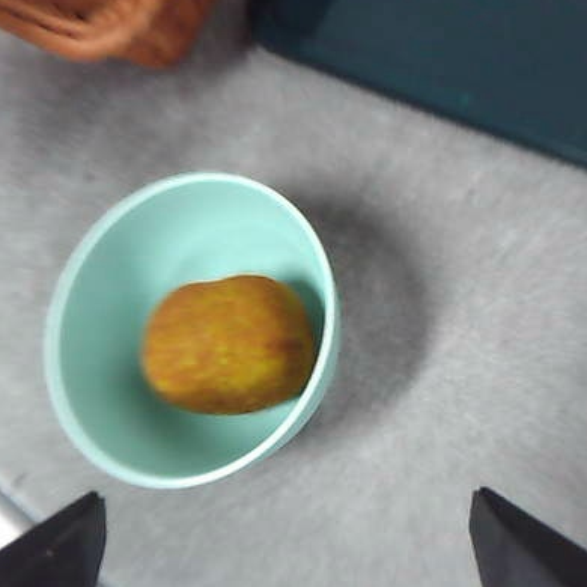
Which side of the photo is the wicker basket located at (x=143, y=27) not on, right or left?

Right.

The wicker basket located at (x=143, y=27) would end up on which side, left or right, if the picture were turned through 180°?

Right.

